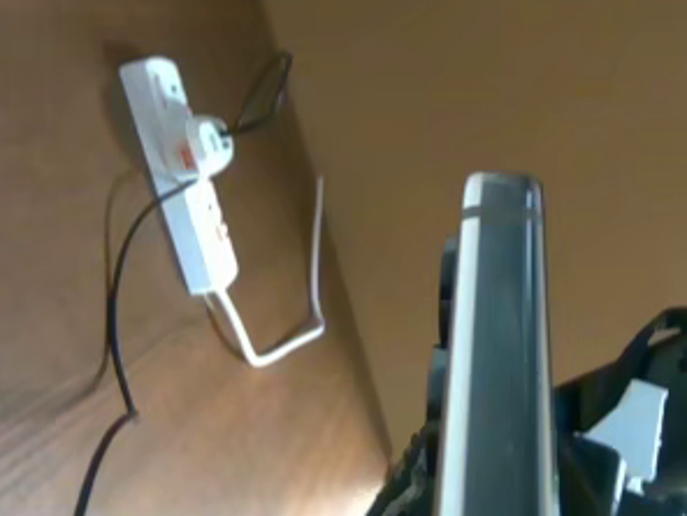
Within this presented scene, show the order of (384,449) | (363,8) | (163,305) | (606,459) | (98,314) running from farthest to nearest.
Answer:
(384,449)
(363,8)
(163,305)
(98,314)
(606,459)

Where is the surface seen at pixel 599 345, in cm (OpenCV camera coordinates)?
(35.0, 12.1, 99.9)

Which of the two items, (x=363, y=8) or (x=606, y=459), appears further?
(x=363, y=8)

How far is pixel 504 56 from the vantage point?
94.0 cm

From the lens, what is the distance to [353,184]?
104.8 centimetres

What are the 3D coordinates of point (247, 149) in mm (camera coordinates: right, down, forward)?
(-103, -121, 871)

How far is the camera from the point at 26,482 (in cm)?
48.9

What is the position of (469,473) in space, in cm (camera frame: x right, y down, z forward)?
(1.2, 2.0, 7.0)

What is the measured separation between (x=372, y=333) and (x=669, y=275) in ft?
1.390

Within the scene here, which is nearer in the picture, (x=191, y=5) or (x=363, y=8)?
(x=191, y=5)

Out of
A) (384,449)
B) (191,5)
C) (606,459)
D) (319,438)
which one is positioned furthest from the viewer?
(384,449)

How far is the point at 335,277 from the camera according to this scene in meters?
1.061

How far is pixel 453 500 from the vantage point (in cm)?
7.1

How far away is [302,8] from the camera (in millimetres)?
1005

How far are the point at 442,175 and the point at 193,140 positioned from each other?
0.440 metres

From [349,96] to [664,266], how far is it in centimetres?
47.9

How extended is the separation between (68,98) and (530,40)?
0.569 m

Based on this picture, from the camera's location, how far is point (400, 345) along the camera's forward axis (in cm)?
109.8

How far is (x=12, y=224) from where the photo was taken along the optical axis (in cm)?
51.7

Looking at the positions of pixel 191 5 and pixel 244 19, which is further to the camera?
pixel 244 19

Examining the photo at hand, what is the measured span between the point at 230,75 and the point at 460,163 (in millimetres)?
315

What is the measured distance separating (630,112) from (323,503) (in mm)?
597

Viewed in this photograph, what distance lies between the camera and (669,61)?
0.882 meters
